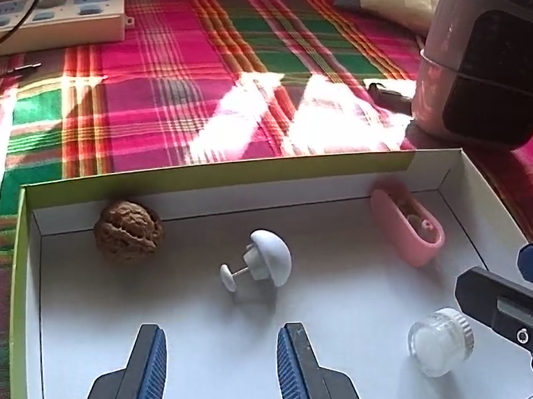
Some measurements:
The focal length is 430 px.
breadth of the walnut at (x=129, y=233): 2.8 cm
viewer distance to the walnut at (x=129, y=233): 17.6 cm
